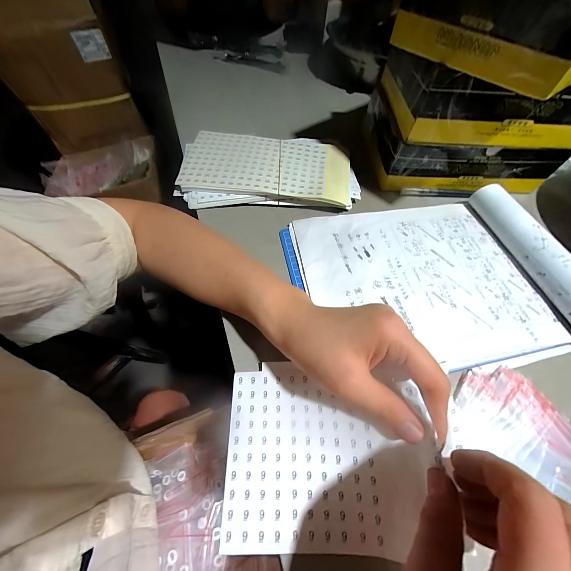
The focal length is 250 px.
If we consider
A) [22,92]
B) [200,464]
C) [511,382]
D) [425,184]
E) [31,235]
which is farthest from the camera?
[22,92]

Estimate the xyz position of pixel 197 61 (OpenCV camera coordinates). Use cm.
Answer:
(-21.5, -54.3, 60.4)

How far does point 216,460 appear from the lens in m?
0.318

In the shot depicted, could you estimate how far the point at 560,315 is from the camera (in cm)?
27.0

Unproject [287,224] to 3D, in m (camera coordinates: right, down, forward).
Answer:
(0.003, -0.082, 0.335)

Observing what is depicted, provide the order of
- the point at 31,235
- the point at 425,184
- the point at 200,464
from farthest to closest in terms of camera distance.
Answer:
the point at 425,184 > the point at 200,464 > the point at 31,235

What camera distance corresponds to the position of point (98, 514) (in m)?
0.191

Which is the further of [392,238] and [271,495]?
[392,238]

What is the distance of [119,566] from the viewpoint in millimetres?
189

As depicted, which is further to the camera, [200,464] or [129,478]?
[200,464]

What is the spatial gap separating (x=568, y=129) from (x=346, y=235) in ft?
0.948

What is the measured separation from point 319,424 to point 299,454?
2.9 cm

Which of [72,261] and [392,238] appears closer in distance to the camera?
[72,261]

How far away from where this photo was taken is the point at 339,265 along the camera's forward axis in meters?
0.303

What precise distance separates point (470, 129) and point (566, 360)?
0.914 feet

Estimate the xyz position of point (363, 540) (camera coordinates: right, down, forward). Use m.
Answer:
(0.057, 0.184, 0.180)

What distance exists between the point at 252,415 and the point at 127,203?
0.259 metres

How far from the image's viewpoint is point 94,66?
676 mm

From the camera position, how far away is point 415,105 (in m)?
0.291

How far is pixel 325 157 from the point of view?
0.377 meters

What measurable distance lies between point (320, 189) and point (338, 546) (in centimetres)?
35.8

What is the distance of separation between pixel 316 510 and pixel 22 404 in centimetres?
21.8

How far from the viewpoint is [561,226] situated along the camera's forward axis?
390mm
